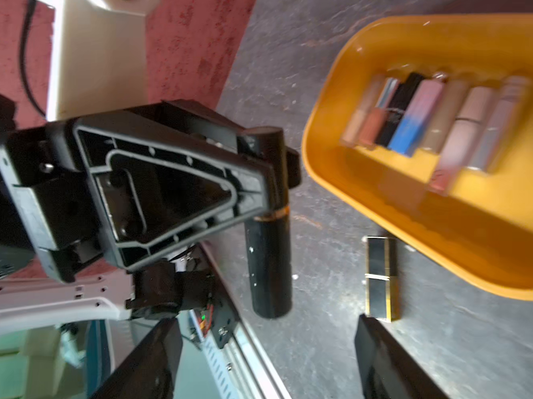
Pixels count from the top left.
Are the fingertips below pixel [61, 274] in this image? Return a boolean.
true
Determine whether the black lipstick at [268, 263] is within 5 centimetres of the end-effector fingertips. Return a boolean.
true
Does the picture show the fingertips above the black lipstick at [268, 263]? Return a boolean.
false
